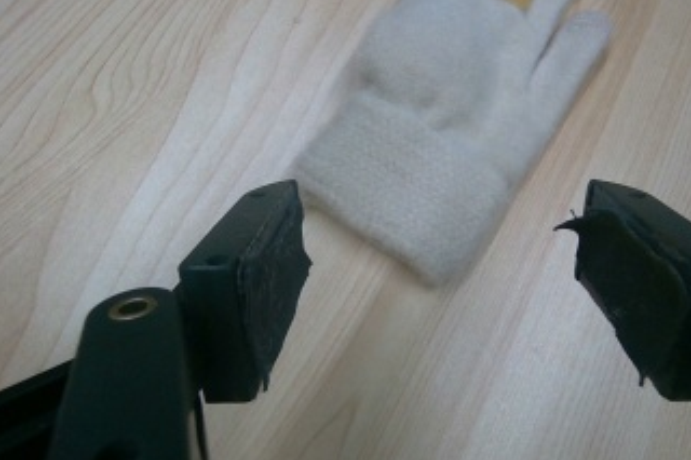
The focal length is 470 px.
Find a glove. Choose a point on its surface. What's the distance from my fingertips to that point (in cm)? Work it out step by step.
Where the fingertips would meet: at (431, 202), depth: about 10.8 cm
Glove: at (415, 165), depth: about 18.2 cm
Ahead = object depth - fingertip depth = 18.2 - 10.8 = 7.4 cm
Right of the fingertips: about -0.3 cm
Down from the fingertips: about -1.8 cm
Total distance = sqrt(ahead^2 + right^2 + down^2) = sqrt(7.4^2 + (-0.3)^2 + (-1.8)^2) = 7.6 cm
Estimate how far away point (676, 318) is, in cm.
7.3
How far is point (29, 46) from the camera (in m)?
0.20
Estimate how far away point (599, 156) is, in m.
0.22
